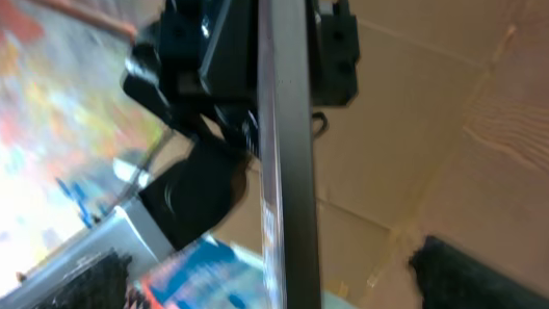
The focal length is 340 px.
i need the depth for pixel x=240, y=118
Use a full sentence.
Pixel x=240, y=118 sits 8.1 in from the camera.

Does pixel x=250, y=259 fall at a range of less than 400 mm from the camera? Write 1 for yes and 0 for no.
0

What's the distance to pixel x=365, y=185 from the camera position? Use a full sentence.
The distance between the lens and pixel x=365, y=185 is 30.1 in.

